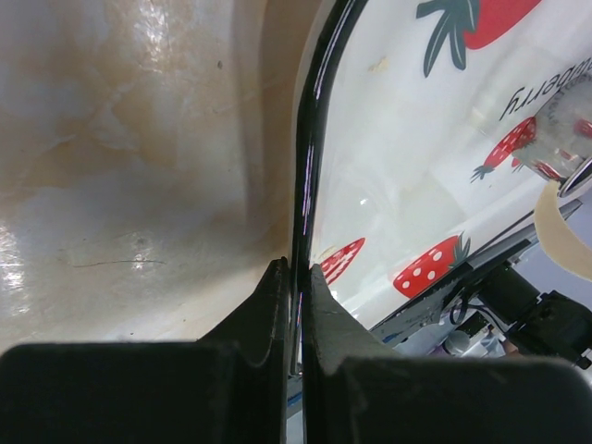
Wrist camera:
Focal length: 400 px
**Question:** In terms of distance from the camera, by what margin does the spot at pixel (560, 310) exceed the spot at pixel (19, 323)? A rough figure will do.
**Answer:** 387 mm.

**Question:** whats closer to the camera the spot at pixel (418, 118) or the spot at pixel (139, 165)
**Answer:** The spot at pixel (139, 165).

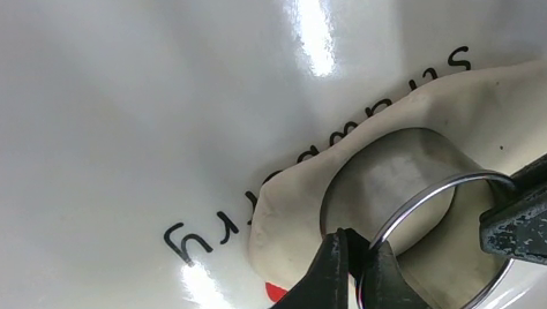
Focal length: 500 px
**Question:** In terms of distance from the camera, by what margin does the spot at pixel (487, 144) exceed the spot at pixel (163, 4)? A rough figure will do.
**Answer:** 48 mm.

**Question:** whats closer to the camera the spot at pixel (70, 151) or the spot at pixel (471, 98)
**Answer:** The spot at pixel (70, 151).

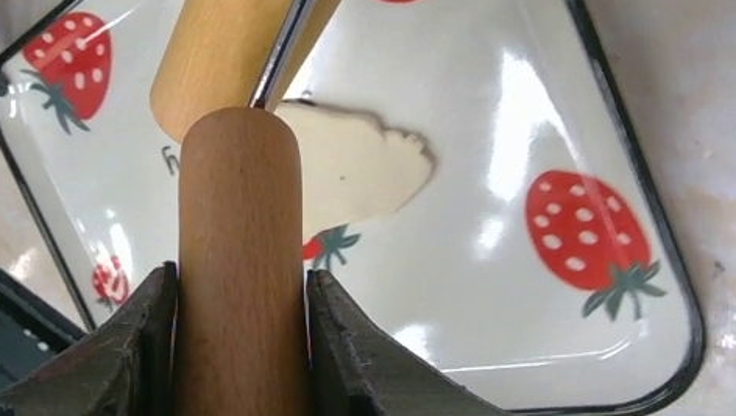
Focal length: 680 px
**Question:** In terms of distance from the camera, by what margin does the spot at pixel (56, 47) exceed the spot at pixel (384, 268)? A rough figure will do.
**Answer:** 49 mm.

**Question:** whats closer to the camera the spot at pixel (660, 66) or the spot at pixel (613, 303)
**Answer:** The spot at pixel (660, 66).

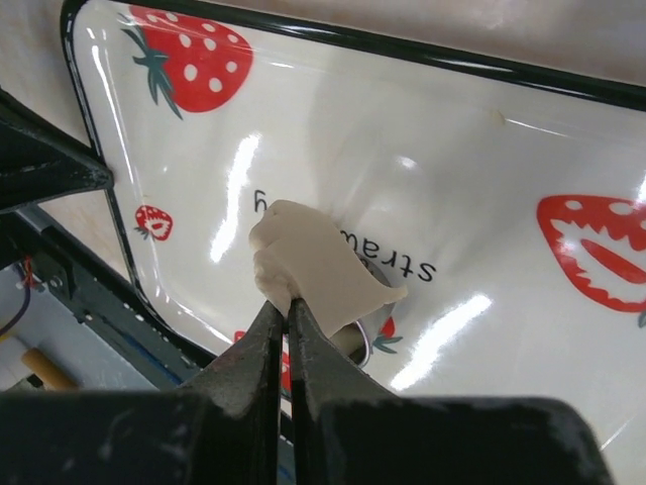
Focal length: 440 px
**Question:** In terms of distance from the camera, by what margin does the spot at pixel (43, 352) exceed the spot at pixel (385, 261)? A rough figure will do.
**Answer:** 478 mm.

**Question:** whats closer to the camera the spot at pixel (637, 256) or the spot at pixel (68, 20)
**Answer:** The spot at pixel (637, 256).

